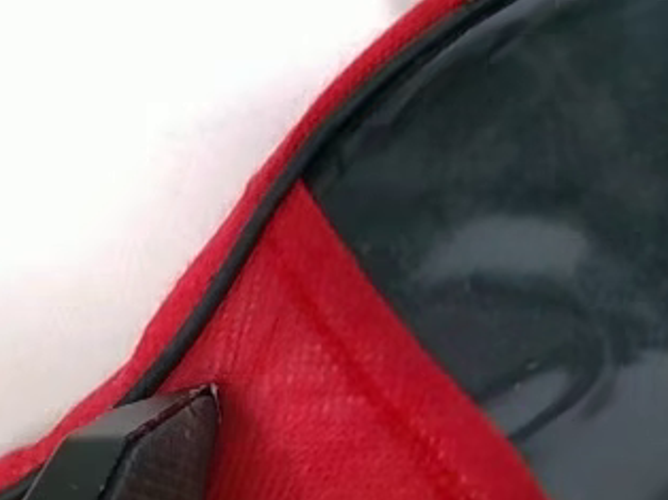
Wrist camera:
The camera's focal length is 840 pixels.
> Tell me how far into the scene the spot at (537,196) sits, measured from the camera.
It's 0.108 meters away.
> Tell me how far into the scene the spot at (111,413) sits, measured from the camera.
It's 0.084 meters away.
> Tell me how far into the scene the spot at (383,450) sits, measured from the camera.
It's 0.100 meters away.
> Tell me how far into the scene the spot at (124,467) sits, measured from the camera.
It's 0.074 meters away.
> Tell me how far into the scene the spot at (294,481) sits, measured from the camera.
It's 0.100 meters away.
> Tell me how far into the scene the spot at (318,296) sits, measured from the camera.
It's 0.110 meters away.
